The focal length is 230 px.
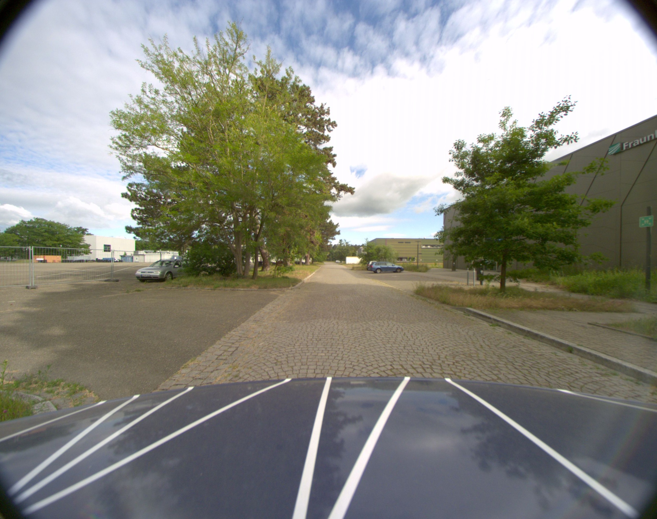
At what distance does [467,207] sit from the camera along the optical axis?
887 cm

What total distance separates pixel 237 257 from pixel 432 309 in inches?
443

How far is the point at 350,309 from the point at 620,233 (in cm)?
2023

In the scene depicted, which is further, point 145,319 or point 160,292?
point 160,292

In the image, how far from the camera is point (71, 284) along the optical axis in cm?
1391

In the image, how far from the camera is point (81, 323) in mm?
5829

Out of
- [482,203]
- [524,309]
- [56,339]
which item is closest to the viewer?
[56,339]

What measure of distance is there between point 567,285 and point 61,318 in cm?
2122

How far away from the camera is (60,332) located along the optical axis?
5.14 metres

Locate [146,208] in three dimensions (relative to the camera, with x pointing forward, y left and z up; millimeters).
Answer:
(16996, 13517, 3958)

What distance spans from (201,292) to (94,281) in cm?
1009

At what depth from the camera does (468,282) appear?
1657 cm

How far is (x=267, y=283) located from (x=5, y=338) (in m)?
9.04

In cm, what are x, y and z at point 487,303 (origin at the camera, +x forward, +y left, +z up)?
(728, -497, -131)

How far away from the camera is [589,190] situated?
17.1 meters

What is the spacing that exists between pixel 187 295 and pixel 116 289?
4.91 meters

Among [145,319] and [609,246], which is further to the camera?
[609,246]

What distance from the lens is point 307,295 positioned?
1122cm

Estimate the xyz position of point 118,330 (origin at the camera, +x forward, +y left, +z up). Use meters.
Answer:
(5.32, 4.88, -1.57)

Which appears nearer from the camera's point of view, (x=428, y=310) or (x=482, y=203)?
(x=428, y=310)

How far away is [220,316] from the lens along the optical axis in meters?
6.74

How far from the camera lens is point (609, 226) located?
15747mm

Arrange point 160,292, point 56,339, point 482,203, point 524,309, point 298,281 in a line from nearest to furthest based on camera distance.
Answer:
point 56,339, point 524,309, point 482,203, point 160,292, point 298,281
